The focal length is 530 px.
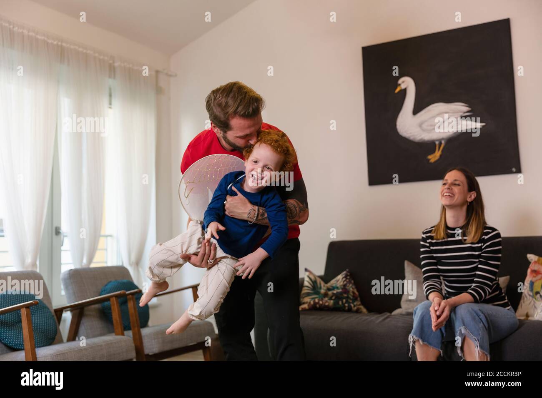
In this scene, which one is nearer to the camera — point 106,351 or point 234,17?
point 106,351

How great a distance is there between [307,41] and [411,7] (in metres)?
0.86

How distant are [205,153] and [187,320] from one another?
61cm

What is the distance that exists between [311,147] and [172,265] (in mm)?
2729

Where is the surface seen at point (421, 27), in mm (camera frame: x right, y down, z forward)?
(1101, -1260, 3875)

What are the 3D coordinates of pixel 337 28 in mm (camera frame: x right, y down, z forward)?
(524, -1351, 4195)

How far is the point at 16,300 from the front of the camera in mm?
3018

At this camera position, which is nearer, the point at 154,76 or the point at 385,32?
the point at 385,32

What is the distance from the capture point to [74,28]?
409cm

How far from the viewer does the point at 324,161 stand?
13.8ft

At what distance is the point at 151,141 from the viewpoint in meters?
4.64

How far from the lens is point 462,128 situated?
3.66m

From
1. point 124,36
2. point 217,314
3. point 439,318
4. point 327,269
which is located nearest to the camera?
point 217,314

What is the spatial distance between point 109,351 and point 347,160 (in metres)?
2.20

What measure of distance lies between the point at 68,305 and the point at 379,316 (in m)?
1.91

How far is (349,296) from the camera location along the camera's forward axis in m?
3.41

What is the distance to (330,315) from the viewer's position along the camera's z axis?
10.5ft

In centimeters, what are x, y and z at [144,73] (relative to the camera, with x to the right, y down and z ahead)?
(-111, -110, 462)

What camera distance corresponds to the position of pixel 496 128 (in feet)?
11.7

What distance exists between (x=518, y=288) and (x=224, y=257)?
6.89ft

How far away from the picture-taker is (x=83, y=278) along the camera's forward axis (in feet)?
11.7

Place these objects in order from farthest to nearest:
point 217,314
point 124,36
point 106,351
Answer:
1. point 124,36
2. point 106,351
3. point 217,314

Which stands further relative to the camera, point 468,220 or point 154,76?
point 154,76
